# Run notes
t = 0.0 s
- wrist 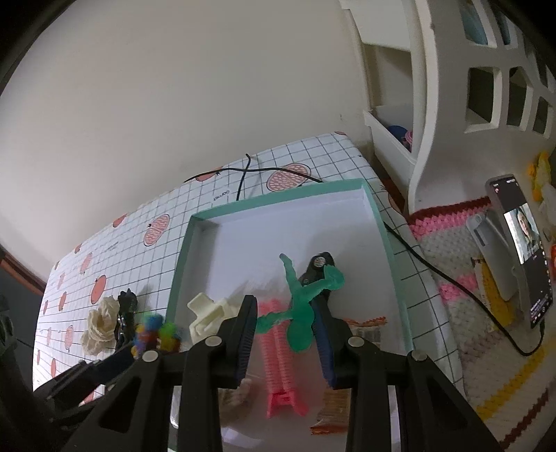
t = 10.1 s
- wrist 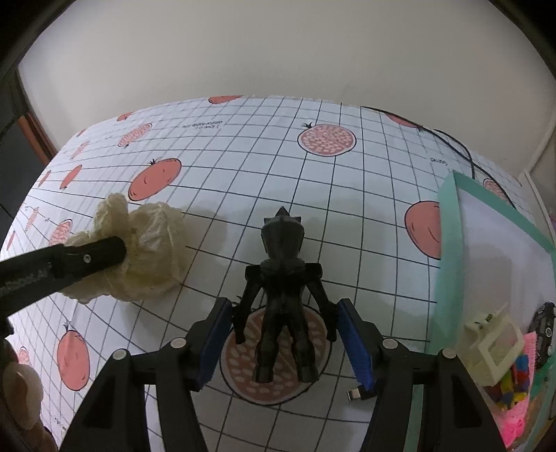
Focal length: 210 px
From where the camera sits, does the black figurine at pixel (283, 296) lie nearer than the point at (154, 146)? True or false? true
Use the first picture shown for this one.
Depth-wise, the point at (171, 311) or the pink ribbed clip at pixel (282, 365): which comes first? the pink ribbed clip at pixel (282, 365)
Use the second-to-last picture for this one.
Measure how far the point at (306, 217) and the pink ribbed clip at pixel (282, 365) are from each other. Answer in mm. 163 millimeters
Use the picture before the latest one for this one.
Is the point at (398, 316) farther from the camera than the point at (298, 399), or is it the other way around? the point at (398, 316)
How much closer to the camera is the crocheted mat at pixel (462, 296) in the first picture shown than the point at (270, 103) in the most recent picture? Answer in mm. 112 millimeters
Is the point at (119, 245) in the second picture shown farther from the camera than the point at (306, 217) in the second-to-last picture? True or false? false
